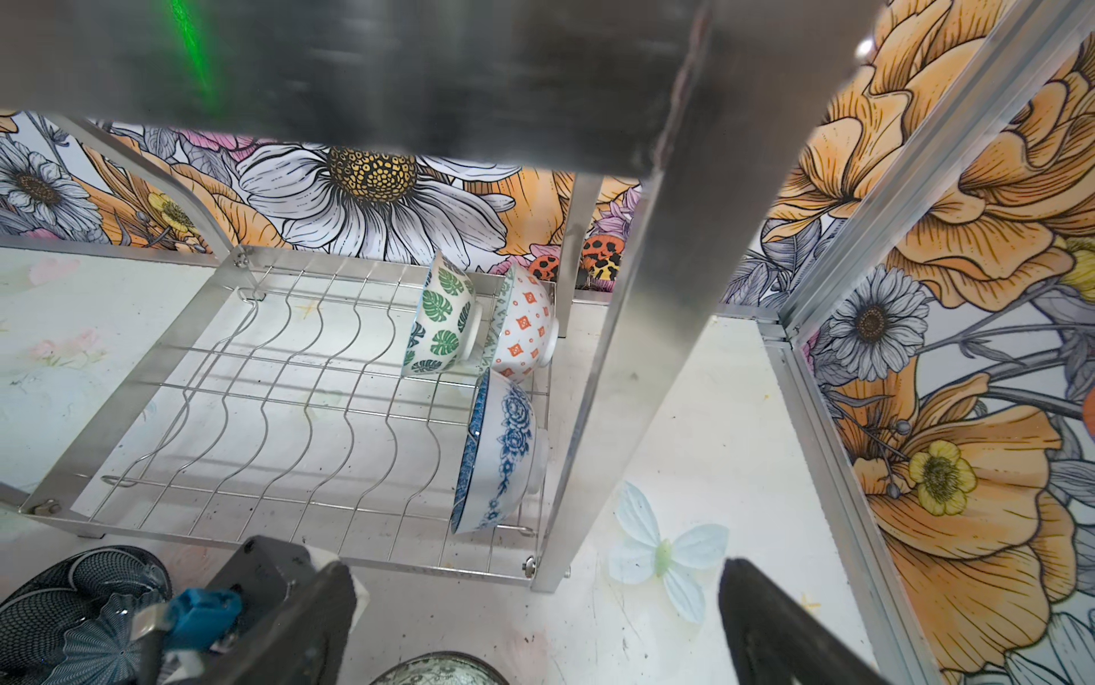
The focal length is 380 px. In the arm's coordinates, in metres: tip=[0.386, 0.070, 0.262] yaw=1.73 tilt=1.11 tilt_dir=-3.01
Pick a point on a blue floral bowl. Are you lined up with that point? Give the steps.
Blue floral bowl: pixel (503, 451)
Where the gripper would land if lowered straight down: (514, 643)
Error right in the image ≈ -0.011 m
Error up in the image ≈ 0.090 m
Image right, in the arm's axes = (cos(yaw), sin(yaw)) = (cos(1.73), sin(1.73)) = (-0.159, 0.987)
Image up, in the arm's axes = (-sin(yaw), cos(yaw)) = (-0.987, -0.159)
Move = error right * image right + error up * image up = -0.011 * (-0.159, 0.987) + 0.090 * (-0.987, -0.159) = (-0.087, -0.025) m
New position = tip + move = (0.386, 0.070) + (-0.087, -0.025) = (0.299, 0.045) m
Length of the move = sqrt((-0.087)^2 + (-0.025)^2) = 0.091 m
Lined up (within 0.02 m)? 0.091 >= 0.02, so no
